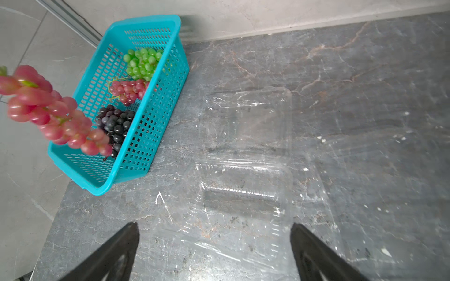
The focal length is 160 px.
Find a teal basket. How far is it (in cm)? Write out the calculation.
Position in the image: (136, 33)
Opposite edges: (81, 79), (168, 121)
Apparent size = sqrt((168 - 81)**2 + (121 - 79)**2) = 97 px
Actual size ~ 24.1 cm
Distance from the camera = focal length * actual size / apparent size = 160 * 24.1 / 97 = 39.8 cm
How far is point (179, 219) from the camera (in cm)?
30.6
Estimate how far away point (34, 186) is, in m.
0.459
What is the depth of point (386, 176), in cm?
21.3
